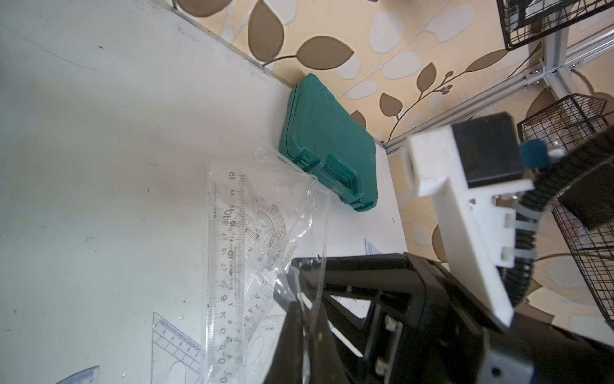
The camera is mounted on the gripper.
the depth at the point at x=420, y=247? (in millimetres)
approximately 673 millimetres

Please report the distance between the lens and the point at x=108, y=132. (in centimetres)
approximately 22.2 centimetres

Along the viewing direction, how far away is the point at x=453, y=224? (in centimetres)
approximately 11.7 centimetres

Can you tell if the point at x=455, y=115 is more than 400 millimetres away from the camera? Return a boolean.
true

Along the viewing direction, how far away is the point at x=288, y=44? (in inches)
approximately 16.3 inches

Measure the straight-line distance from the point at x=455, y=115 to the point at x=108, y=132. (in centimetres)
approximately 78.6 centimetres

